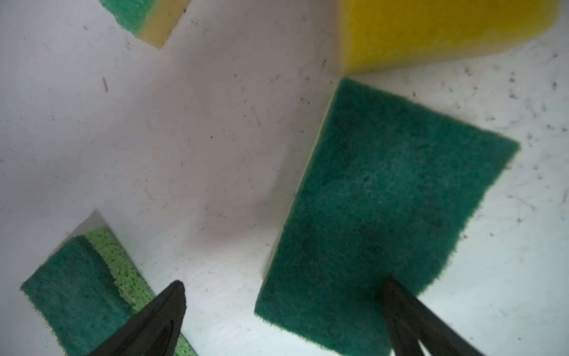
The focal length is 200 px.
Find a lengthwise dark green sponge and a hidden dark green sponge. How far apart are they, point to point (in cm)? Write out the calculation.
Lengthwise dark green sponge: at (70, 292), depth ≈ 13.3 cm
Hidden dark green sponge: at (384, 209), depth ≈ 8.6 cm
Difference across the image ≈ 19.5 cm
Depth difference = 13.3 − 8.6 = 4.7 cm
Total distance = √(difference across the image² + depth difference²) = √(19.5² + 4.7²) = 20.1 cm
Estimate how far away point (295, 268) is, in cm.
9.8
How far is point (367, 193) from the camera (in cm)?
8.6
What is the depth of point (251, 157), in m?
0.114
